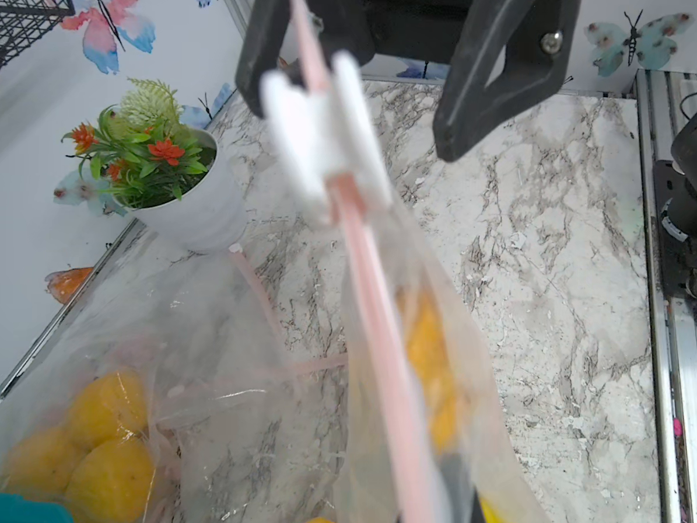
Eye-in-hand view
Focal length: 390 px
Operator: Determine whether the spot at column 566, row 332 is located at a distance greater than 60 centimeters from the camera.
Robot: No
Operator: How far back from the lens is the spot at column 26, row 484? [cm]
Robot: 42.0 centimeters
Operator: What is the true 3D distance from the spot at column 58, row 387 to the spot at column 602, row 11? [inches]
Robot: 34.4 inches
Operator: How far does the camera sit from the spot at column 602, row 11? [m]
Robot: 0.534 meters
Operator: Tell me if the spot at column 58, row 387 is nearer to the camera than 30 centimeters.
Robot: No
